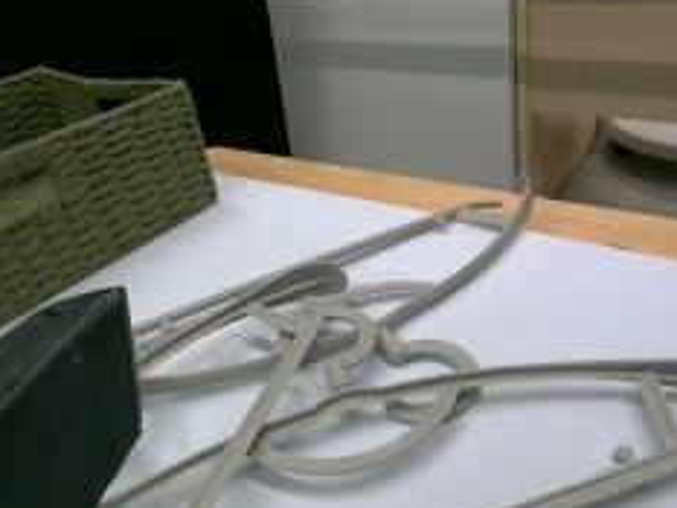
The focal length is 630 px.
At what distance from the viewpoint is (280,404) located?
1.213 ft

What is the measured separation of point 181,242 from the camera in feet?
1.880

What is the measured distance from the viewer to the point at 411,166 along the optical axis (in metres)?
1.805

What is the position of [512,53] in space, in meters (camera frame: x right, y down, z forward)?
(0.417, -0.477, 1.490)

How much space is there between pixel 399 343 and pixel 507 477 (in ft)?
0.367

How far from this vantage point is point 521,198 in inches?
21.12

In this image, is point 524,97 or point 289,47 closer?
point 524,97

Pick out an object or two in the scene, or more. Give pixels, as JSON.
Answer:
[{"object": "hangers", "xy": [370, 387]}]

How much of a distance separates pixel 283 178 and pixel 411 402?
39.1 cm

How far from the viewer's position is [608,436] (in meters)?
0.308

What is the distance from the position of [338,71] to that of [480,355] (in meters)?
1.522

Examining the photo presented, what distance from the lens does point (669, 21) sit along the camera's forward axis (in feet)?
4.149

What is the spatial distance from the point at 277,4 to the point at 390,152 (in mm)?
518

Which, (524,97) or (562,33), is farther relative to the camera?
(524,97)

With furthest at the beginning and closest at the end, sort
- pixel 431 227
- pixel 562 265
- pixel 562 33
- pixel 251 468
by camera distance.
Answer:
pixel 562 33 > pixel 431 227 > pixel 562 265 > pixel 251 468

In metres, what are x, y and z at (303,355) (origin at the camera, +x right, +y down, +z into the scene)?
(-0.020, 0.061, 0.380)

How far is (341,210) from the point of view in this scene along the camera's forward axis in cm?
57.6

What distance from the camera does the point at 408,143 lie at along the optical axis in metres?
1.773
